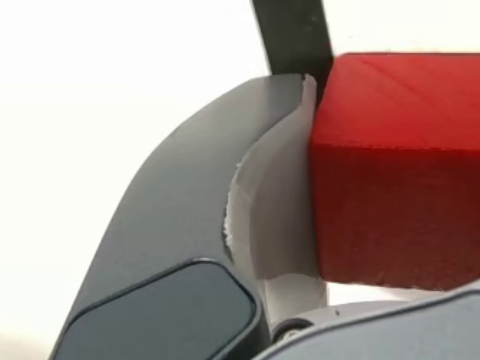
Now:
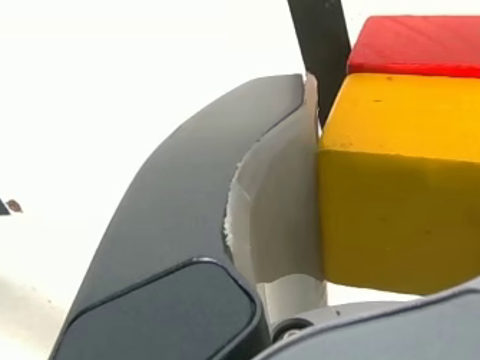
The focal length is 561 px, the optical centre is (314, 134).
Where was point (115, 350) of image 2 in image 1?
on the gripper
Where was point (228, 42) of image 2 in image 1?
[177, 70]
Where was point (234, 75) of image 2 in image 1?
[185, 110]
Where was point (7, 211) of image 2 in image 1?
out of view
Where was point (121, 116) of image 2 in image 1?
[41, 155]
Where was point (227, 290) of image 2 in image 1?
on the gripper
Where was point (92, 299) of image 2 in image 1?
on the gripper
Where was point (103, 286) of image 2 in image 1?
on the gripper
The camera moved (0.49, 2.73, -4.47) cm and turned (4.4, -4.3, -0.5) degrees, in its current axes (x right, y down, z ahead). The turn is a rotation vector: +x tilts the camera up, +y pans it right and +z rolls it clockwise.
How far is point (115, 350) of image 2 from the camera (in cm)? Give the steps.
In image 1: it moves with the camera, so can't triangulate
Estimated depth ~ 6.5 cm
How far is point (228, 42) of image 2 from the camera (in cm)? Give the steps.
In image 1: (177, 70)
Lens distortion: small
Corrected for the turn = (177, 70) rotated by (-4.4, 4.3, 0.5) degrees = (222, 113)
Shift in y = 113 - 42 = 71 px
Pixels from centre = 113 - 134 = -21 px
Depth = (focal length * move down - pixels from centre * move ahead) / shift = (561 * 2.73 - (-21) * (-4.47)) / 71 = (1531.53 - 93.87) / 71 = 1437.66 / 71 = 20.2 cm
